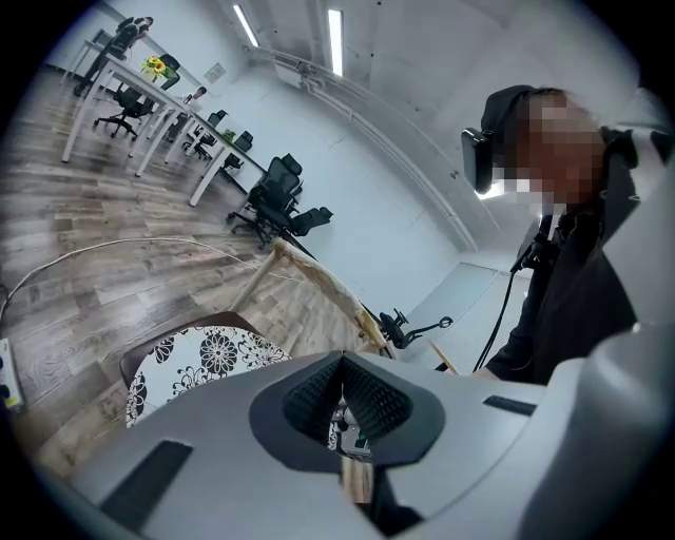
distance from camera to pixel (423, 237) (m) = 3.25
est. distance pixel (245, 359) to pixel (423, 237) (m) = 3.72
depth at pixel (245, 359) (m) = 0.30
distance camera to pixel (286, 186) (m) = 2.03
